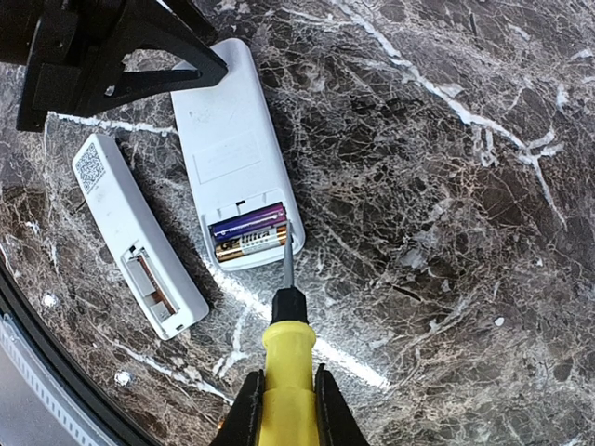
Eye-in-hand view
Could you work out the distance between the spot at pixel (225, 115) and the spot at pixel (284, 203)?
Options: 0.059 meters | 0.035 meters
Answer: 0.059 meters
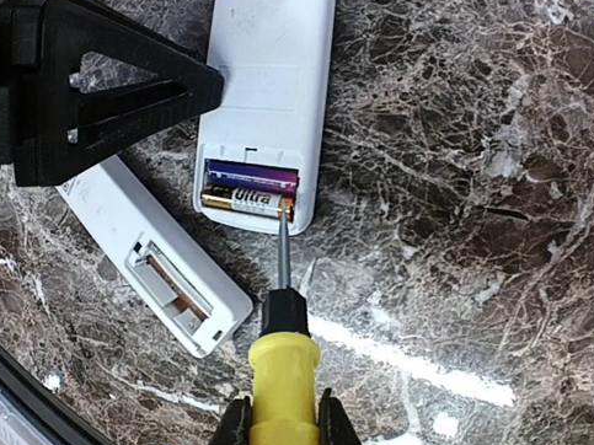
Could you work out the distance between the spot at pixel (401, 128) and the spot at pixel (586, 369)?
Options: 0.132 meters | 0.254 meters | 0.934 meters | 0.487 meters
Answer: 0.132 meters
